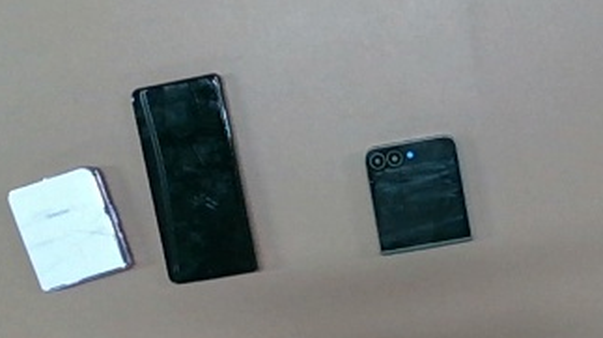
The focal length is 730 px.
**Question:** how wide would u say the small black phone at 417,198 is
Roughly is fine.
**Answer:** 7cm

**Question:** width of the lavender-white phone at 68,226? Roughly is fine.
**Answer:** 8cm

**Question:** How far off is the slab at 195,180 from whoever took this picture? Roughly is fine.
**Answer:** 56cm

